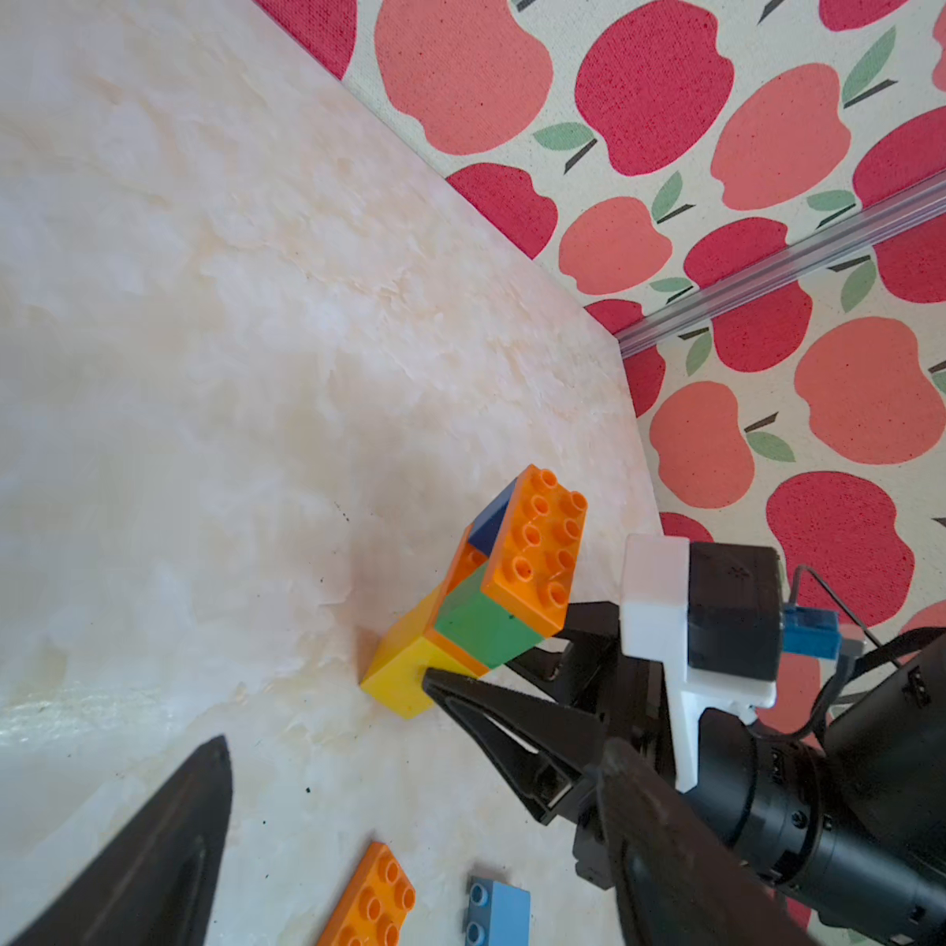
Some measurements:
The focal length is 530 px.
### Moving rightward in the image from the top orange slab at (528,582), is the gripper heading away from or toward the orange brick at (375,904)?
Away from.

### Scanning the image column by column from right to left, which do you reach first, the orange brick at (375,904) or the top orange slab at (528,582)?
The top orange slab.

